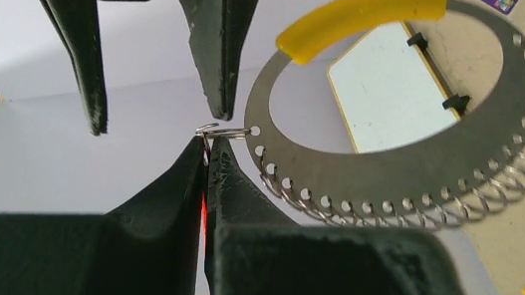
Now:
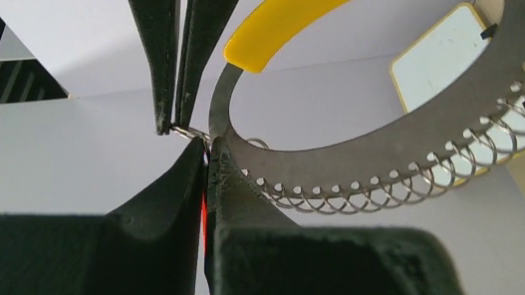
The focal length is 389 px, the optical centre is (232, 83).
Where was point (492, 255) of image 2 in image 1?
hidden
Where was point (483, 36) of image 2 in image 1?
[409, 43]
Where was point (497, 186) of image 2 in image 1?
hidden
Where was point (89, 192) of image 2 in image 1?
[22, 201]
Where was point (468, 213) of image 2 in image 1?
hidden
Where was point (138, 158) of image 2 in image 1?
[77, 163]
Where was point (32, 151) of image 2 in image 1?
out of view
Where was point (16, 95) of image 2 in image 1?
out of view
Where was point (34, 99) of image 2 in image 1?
out of view
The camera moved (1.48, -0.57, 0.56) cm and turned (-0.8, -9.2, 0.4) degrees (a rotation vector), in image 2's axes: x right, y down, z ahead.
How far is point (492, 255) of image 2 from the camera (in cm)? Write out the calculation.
Same point in image 1: hidden, so can't triangulate
Depth by eye ≈ 63.2 cm
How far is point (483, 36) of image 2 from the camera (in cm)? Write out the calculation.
Same point in image 1: (409, 43)
Lens distortion: small
With the camera's turn undone = (409, 43) rotated by (0.8, 9.2, -0.4) degrees = (491, 32)
Disparity in x = 491 - 483 = 8 px, too small to triangulate
Depth by eye ≈ 66.4 cm
